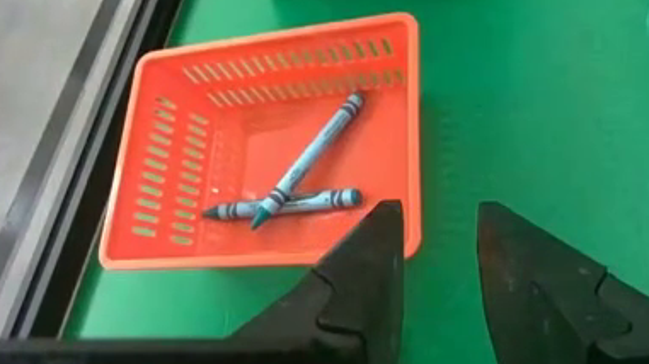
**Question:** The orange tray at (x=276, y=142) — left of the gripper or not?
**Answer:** Yes.

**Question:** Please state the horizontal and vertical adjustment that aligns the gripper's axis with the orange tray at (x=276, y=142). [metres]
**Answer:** Left 0.076 metres and down 0.058 metres.

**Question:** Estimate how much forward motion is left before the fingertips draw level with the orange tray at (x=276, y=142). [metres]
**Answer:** About 0.195 metres.

